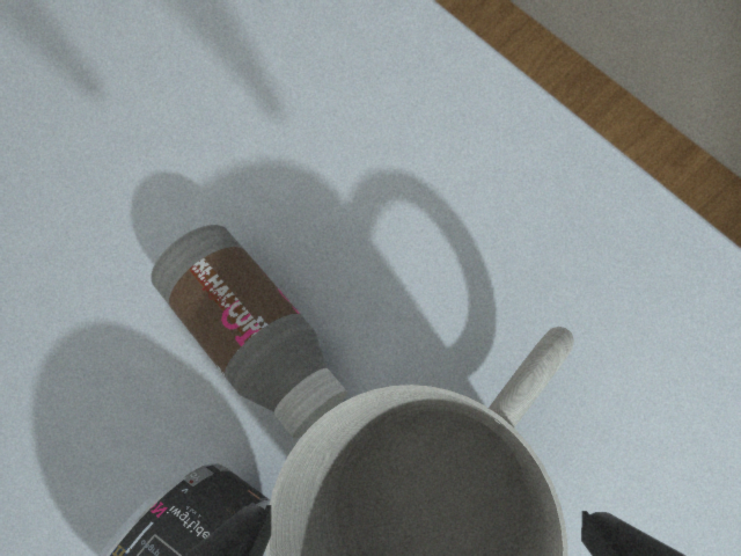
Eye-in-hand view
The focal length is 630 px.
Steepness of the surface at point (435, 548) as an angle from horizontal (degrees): 0
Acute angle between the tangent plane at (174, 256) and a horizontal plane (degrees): 4
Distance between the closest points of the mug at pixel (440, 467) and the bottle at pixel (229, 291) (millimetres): 18
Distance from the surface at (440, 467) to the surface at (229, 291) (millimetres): 119
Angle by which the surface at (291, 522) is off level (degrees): 90
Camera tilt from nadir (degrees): 17
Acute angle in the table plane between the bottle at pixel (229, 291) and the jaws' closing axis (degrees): 47
